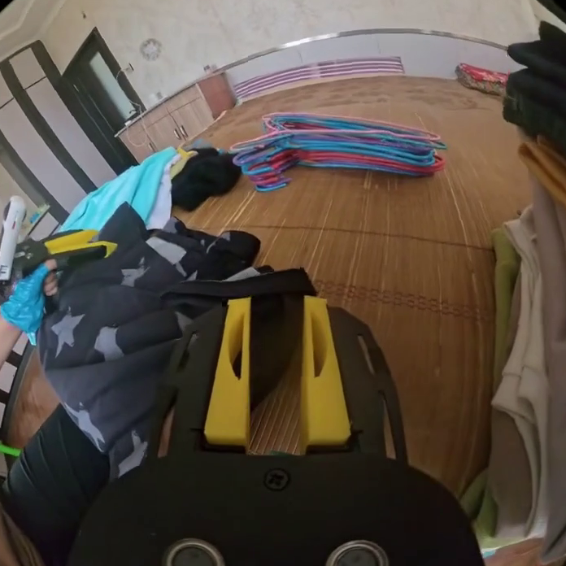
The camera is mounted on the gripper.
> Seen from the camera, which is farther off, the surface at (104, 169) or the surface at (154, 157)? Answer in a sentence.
Of the surface at (104, 169) and the surface at (154, 157), the one with the larger depth is the surface at (104, 169).
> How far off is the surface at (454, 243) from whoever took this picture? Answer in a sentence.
From the viewpoint of this photo, the surface at (454, 243) is 234 mm away.
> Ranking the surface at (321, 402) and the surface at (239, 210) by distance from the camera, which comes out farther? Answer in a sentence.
Of the surface at (321, 402) and the surface at (239, 210), the more remote from the camera is the surface at (239, 210).
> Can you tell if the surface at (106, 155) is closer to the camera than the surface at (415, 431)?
no
